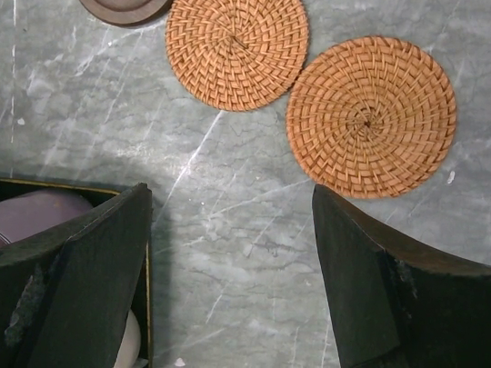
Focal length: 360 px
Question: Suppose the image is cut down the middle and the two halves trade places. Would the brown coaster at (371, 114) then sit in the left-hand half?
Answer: yes

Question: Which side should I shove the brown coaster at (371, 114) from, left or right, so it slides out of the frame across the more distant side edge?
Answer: right

